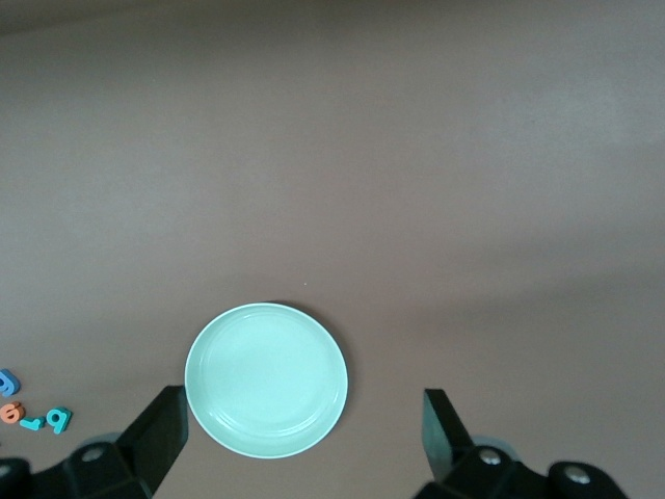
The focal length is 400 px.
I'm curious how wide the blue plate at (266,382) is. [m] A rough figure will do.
About 0.20 m, judging by the image.

